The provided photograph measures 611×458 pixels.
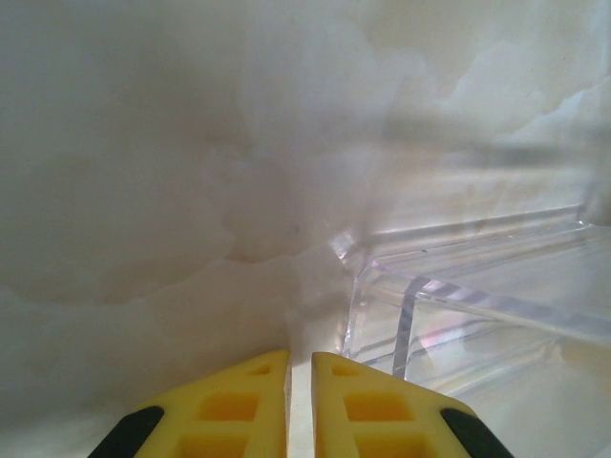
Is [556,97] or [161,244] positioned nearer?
[161,244]

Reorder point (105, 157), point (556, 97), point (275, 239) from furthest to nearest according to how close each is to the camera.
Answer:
point (556, 97), point (275, 239), point (105, 157)

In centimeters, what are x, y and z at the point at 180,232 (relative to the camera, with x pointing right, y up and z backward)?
(-2.1, 0.0, -6.7)

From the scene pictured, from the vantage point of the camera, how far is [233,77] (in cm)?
6.1

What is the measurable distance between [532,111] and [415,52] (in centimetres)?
4.6

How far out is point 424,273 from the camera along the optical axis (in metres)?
0.102

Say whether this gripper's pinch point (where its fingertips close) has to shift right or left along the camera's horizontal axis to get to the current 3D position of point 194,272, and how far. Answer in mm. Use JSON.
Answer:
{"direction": "left", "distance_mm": 21}

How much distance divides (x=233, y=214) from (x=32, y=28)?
3.9 cm

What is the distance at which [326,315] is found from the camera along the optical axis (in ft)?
0.307

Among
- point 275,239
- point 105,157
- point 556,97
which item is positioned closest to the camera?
point 105,157

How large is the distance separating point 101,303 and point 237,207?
0.096ft

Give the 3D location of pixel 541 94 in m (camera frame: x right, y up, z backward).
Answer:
(0.065, 0.037, -0.099)

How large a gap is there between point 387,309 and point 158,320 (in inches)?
2.32

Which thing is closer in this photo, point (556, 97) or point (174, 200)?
point (174, 200)

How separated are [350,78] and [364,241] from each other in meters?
0.037

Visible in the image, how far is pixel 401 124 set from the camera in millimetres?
81

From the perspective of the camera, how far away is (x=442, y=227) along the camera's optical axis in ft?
0.332

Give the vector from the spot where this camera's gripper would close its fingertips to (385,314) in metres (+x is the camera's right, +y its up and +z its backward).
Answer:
(0.023, 0.012, -0.009)

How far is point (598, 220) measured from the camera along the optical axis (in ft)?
0.476

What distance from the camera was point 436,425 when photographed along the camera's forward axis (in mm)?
60

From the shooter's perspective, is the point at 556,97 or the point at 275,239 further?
the point at 556,97

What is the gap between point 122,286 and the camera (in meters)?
0.066

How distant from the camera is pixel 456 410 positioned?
6.4 cm

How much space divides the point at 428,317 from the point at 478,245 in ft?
0.088

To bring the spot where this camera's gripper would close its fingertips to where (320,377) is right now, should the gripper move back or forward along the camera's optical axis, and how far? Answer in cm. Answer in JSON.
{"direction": "back", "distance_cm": 1.7}

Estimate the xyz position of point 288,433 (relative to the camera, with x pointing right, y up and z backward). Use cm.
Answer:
(-0.3, -5.7, -10.6)

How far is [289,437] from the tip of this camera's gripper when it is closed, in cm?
2.8
